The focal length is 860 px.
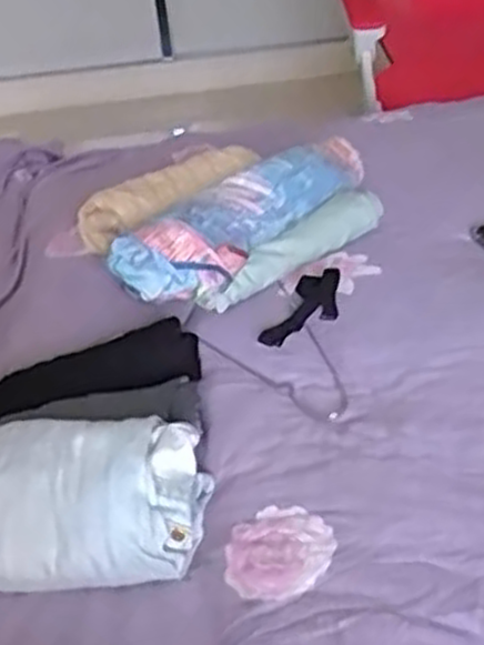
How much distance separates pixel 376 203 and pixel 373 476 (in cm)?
44.9

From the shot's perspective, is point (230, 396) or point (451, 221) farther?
point (451, 221)

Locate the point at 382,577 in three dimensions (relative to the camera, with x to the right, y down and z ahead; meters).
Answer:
(0.093, 0.169, 0.564)

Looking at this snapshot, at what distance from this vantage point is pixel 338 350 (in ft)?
2.60

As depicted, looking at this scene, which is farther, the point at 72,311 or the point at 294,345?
the point at 72,311

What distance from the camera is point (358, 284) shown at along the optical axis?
2.872ft

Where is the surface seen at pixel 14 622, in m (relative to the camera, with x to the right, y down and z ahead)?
(-0.152, 0.202, 0.593)

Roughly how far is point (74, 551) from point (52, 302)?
1.632ft

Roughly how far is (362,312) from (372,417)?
164 mm

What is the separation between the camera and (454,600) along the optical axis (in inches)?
21.32

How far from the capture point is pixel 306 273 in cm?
90.5

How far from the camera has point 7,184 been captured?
1.26m

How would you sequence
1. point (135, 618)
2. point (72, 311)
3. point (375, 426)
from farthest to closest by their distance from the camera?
point (72, 311) > point (375, 426) > point (135, 618)

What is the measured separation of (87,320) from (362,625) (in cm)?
59.0

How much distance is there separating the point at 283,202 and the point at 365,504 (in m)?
0.40

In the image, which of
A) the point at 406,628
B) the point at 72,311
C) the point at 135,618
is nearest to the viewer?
the point at 406,628

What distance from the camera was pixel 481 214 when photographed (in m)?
0.97

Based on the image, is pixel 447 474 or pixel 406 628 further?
pixel 447 474

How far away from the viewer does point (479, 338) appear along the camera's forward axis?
769mm

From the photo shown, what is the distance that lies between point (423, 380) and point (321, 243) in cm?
26.3

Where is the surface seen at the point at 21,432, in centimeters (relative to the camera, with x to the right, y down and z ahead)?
(-16.2, 8.1, 64.7)

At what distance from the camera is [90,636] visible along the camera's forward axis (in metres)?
0.58

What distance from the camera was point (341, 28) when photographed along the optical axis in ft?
8.86
